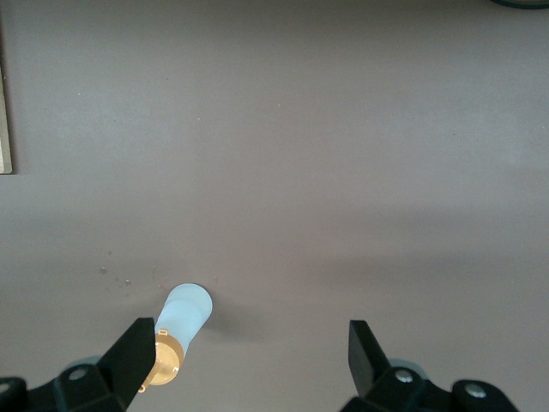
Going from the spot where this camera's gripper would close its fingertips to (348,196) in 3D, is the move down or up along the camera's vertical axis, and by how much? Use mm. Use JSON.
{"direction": "up", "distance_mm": 77}

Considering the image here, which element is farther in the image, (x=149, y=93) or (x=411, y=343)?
(x=411, y=343)

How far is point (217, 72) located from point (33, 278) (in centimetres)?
42.6

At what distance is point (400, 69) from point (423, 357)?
0.455 meters

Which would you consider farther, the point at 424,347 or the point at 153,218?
the point at 424,347

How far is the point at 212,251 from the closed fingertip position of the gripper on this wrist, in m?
0.358

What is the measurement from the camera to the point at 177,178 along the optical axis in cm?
49.4

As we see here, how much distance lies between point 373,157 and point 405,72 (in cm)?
12.9

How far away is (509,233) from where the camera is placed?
0.512 metres

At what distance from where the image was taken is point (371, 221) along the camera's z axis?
1.663 ft

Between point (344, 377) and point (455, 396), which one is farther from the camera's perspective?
point (344, 377)

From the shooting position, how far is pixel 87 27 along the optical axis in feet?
1.519

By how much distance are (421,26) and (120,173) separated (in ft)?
1.596

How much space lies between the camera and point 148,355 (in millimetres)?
143

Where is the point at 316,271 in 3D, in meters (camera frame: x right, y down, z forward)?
(0.063, 0.100, 0.517)

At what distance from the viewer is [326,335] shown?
20.98 inches

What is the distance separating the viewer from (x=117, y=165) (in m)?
0.490

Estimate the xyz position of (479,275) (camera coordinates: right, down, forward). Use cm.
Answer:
(32.2, 10.7, 52.2)

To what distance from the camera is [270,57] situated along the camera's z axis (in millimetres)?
471

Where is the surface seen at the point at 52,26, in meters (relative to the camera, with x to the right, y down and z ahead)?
(-0.315, -0.255, 0.462)

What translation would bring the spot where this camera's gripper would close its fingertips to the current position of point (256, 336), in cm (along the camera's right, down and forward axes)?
(-2.2, 14.8, 36.8)

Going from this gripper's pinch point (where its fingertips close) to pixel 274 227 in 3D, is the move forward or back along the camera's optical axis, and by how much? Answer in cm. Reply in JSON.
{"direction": "forward", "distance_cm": 34.3}

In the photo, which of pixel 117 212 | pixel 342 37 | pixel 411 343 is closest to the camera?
pixel 342 37

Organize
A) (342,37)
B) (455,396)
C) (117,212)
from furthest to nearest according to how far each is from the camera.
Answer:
(117,212) → (342,37) → (455,396)

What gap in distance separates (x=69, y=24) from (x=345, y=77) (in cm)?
39.6

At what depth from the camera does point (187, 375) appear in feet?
1.773

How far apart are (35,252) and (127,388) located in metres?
0.500
